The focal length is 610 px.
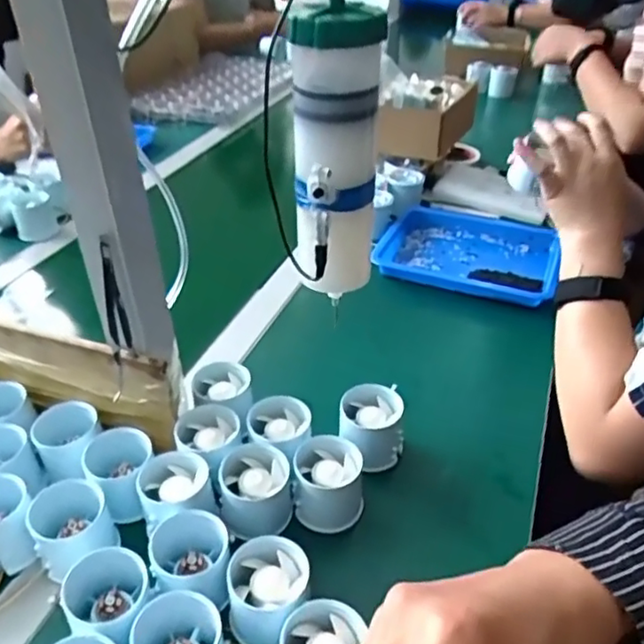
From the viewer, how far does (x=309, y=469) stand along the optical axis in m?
0.473

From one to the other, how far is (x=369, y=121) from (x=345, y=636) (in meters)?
0.315

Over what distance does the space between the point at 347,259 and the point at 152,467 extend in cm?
21.6

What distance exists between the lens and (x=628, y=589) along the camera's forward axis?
263 millimetres

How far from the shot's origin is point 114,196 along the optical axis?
0.400m

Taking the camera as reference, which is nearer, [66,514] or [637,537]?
[637,537]

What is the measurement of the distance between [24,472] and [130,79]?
4.604ft

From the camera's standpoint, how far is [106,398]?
0.502m

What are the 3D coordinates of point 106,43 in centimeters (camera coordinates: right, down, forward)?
(-13.1, -16.8, 36.9)

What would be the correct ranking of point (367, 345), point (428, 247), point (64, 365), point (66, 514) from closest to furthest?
point (66, 514) → point (64, 365) → point (367, 345) → point (428, 247)

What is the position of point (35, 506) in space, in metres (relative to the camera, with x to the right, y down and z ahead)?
(-0.208, 0.134, 0.437)

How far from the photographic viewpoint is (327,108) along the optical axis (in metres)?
0.378

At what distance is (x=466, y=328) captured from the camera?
711mm

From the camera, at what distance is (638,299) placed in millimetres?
784

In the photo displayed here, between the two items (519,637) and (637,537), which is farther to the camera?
(637,537)

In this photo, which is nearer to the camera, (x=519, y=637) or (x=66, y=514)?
(x=519, y=637)

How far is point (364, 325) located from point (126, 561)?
15.80 inches

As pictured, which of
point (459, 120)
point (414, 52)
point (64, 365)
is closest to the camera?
point (64, 365)

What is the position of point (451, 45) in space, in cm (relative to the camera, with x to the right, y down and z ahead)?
(36.9, -79.0, 176.6)

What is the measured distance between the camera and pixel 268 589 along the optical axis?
0.384 metres

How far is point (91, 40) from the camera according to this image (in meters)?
0.357

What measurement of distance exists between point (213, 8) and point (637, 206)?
1.745 m

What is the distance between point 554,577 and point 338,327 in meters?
0.470
